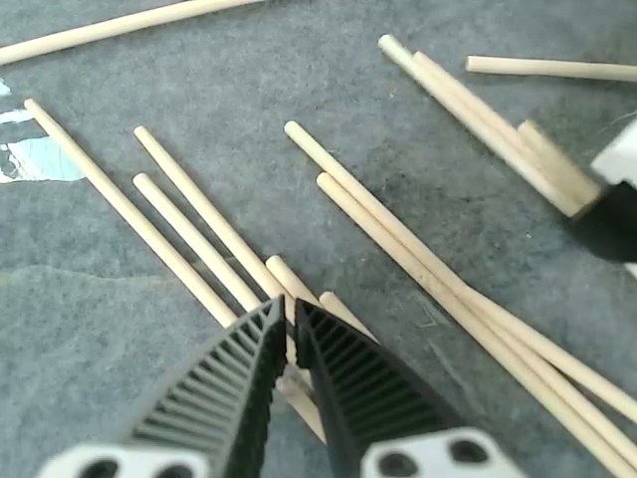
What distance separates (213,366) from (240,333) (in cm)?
1.3

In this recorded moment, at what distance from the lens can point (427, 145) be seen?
163 millimetres

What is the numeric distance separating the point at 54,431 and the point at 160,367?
37 millimetres

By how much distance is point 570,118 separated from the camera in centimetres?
16.4

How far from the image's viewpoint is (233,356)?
3.93 inches

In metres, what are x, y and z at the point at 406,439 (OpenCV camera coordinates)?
(0.014, 0.032, 0.071)

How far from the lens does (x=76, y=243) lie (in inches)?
6.08

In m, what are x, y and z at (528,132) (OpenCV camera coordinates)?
(0.076, -0.038, 0.162)

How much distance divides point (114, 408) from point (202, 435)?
81 mm

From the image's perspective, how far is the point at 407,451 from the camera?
66mm

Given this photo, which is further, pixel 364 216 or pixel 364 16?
pixel 364 16

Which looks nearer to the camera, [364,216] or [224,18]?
[364,216]

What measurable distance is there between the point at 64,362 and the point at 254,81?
11.7 centimetres

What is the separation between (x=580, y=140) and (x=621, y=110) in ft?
0.069

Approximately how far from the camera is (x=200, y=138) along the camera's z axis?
16.4cm

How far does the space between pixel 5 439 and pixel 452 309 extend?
0.146 m

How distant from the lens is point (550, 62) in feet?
0.551

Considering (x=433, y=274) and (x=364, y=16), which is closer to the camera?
(x=433, y=274)

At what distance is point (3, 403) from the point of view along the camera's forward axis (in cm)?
14.1

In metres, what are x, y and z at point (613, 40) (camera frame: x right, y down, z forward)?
(0.113, -0.076, 0.171)

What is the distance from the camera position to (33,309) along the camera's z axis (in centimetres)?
14.9
